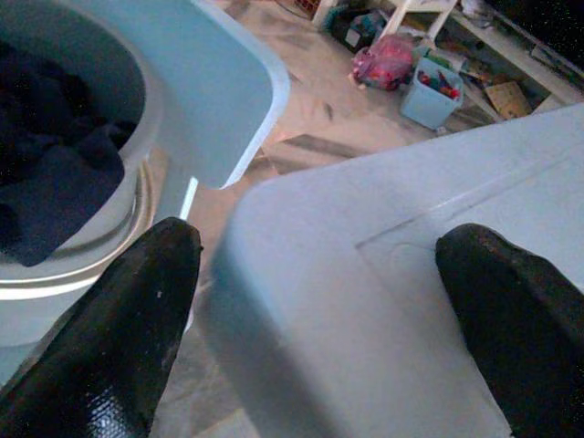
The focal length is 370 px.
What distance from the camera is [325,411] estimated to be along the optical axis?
70 mm

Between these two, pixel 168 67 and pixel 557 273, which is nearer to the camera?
pixel 557 273

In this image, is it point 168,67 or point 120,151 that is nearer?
point 120,151

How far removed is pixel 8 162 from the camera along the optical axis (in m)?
0.247

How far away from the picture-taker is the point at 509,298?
7.5 centimetres

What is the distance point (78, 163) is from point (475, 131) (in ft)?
0.780

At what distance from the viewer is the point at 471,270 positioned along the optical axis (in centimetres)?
8.9

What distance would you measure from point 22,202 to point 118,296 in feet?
0.666

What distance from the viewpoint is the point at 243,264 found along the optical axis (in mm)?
84

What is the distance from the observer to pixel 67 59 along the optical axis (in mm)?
435

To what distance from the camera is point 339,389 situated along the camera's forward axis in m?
0.072

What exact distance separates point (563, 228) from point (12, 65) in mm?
462

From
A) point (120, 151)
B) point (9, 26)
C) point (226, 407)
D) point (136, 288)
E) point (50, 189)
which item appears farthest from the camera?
point (226, 407)

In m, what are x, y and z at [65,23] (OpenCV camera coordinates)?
(-0.259, -0.217, 0.414)

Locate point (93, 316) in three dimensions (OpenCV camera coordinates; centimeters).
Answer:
(-3.3, 1.7, 6.1)

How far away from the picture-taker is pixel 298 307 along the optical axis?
0.260 ft

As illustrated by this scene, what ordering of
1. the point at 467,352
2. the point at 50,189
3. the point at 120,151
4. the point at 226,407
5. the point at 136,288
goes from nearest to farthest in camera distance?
the point at 136,288
the point at 467,352
the point at 50,189
the point at 120,151
the point at 226,407

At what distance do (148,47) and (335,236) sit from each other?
0.436 m

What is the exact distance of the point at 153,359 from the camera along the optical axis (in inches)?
2.89

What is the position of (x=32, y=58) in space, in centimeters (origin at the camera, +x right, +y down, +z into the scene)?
(-27.0, -16.1, 37.7)

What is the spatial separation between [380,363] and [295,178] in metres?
0.051

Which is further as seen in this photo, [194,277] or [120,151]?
[120,151]

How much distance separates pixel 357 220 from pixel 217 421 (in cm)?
80.3
